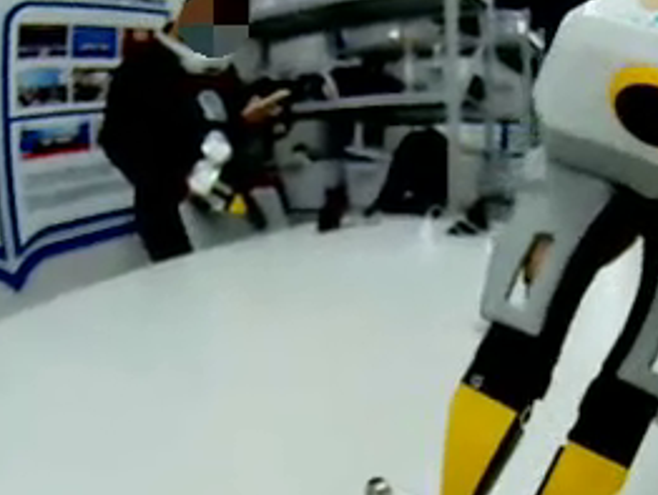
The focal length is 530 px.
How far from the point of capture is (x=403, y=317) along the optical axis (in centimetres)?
74.7

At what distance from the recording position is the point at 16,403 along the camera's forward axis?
0.547 m

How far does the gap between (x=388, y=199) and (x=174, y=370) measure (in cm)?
186.5

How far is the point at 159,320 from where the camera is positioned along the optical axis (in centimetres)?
83.0

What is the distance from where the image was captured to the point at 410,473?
0.372 m

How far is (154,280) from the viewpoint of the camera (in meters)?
1.130

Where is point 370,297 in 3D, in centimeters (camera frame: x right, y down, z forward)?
(6.7, 8.1, 86.0)

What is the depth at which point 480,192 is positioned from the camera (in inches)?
98.04

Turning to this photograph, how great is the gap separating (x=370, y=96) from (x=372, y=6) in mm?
649

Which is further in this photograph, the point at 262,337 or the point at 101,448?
the point at 262,337

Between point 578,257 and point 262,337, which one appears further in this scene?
point 262,337

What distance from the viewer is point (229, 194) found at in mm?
1568

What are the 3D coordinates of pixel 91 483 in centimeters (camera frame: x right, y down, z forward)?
(-20.3, 18.2, 37.9)

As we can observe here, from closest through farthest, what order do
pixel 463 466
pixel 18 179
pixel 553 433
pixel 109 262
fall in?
pixel 463 466, pixel 553 433, pixel 18 179, pixel 109 262

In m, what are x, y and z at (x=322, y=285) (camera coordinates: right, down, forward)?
(-0.011, 0.068, 0.963)

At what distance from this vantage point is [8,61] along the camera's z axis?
1.930 m

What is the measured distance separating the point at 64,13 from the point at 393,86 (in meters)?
1.619

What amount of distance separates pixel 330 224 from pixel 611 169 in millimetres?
1473

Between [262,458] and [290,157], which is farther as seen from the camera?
[290,157]

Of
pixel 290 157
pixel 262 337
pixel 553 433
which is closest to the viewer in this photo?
pixel 553 433

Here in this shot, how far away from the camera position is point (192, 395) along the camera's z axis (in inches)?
21.14

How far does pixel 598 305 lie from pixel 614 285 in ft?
0.515

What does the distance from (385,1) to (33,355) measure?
7.845 ft
